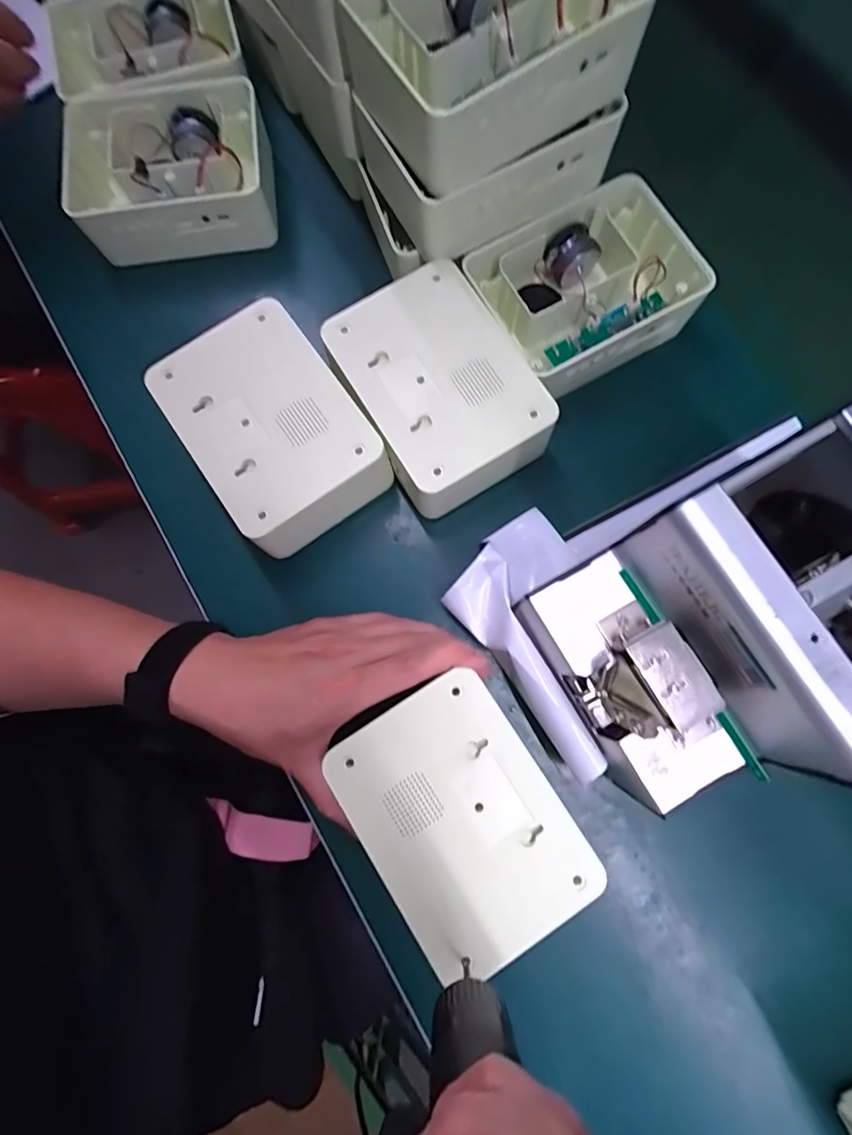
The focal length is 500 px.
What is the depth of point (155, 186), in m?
0.364
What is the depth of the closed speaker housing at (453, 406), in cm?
34.5
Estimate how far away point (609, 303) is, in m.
0.329
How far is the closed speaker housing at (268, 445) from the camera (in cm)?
33.7
